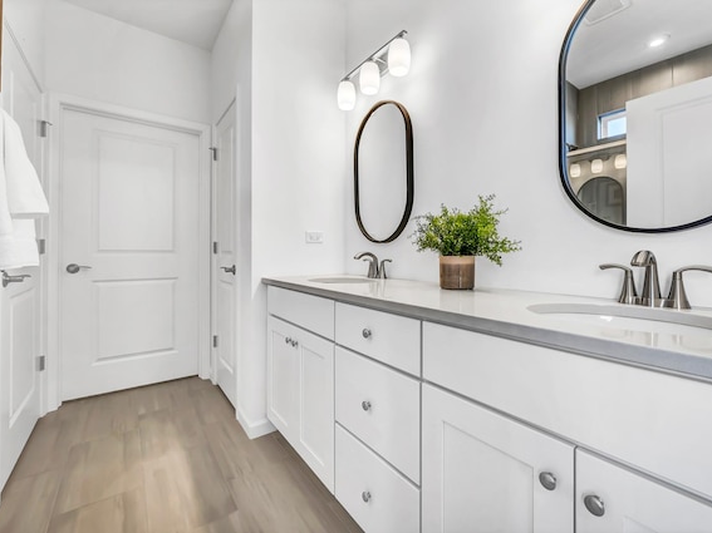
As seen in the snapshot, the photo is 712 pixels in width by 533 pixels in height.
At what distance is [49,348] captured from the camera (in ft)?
7.60

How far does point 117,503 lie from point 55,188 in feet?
6.42

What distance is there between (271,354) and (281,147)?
1.17m

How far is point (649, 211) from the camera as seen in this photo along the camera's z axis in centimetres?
95

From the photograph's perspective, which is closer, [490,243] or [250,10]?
[490,243]

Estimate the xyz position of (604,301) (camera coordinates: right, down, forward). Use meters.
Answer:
(0.73, 0.10, 0.99)

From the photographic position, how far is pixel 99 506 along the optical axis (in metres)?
1.45

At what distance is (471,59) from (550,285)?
3.22 ft

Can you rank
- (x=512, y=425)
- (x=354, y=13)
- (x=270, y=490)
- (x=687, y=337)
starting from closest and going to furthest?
(x=687, y=337) < (x=512, y=425) < (x=270, y=490) < (x=354, y=13)

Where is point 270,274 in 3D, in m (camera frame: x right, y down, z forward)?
(-0.48, 0.04, 2.01)

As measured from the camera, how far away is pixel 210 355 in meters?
2.82

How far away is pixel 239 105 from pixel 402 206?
46.8 inches

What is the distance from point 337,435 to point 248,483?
578 millimetres

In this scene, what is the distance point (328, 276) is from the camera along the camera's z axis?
2.09 meters

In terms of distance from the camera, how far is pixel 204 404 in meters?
2.38

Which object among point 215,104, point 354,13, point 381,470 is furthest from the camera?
point 215,104

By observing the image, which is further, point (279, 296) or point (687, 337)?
point (279, 296)

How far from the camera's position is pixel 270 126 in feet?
6.53

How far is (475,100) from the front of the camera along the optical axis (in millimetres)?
1418

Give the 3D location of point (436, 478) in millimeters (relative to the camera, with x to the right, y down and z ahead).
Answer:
(207, 540, 879)

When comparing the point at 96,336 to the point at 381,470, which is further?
the point at 96,336

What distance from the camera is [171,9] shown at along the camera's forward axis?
94.3 inches

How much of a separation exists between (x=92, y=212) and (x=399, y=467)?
8.64 feet
